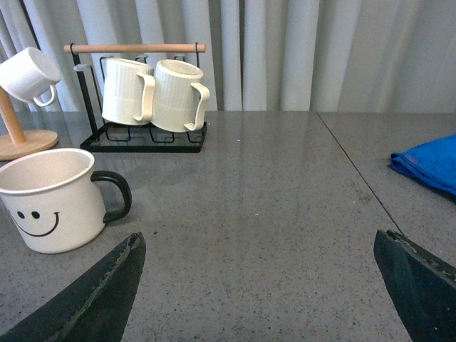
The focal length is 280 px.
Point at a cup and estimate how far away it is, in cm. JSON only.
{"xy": [54, 199], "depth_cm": 26.8}
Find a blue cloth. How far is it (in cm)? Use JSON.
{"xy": [428, 164], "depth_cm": 42.5}
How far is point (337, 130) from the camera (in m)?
0.615
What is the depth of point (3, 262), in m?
0.296
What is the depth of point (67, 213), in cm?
28.1
